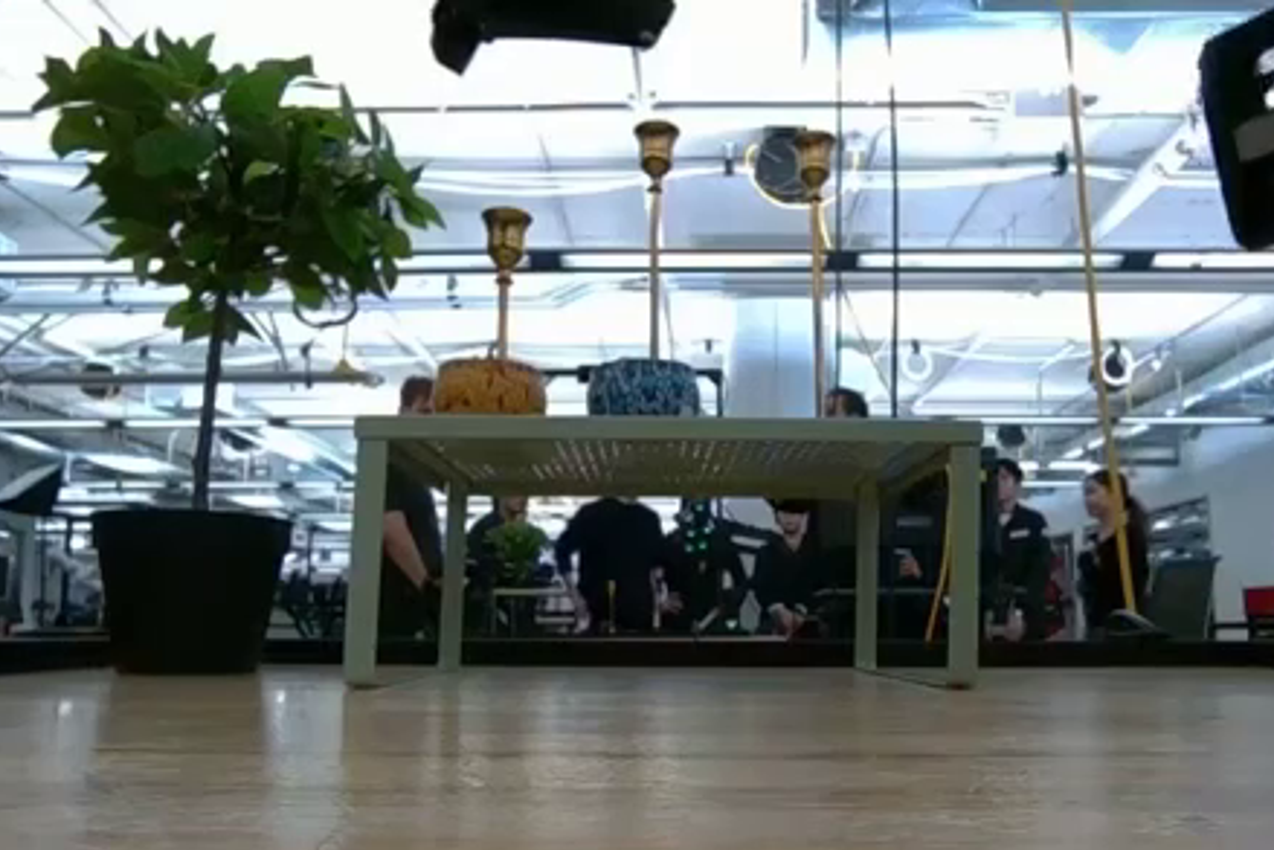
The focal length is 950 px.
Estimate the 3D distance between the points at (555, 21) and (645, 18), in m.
0.04
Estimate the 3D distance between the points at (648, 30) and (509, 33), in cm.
6.2
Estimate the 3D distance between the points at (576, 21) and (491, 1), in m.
0.04
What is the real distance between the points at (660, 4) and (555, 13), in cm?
4.9
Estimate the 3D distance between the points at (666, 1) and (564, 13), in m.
0.05
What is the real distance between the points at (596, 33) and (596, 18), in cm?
0.7
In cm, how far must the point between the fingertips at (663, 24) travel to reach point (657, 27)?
0.9
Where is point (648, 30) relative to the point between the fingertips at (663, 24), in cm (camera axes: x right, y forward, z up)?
-0.7, 0.7, 0.1
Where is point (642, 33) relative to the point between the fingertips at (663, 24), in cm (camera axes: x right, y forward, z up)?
-0.9, 0.7, 0.0
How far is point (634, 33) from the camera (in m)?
0.42
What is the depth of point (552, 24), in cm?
41.4
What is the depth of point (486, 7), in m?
0.42
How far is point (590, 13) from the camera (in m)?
0.42
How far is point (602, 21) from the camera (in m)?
0.42
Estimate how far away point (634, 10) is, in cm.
39.4
